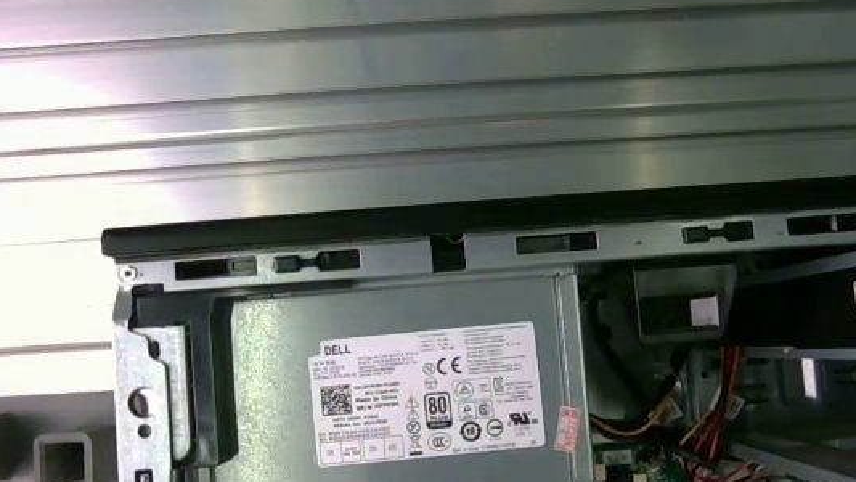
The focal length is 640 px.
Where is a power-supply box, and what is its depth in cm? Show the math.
Pixel: (391, 408)
Edges: (237, 411), (583, 383)
Apparent size = √((583 - 237)² + (411 - 383)²) = 347 px
Actual size ≈ 11.7 cm
Depth = focal length × actual size / apparent size = 640 × 11.7 / 347 = 21.6 cm
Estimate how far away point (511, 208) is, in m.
0.21
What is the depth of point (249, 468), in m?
0.21
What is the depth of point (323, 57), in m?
0.38
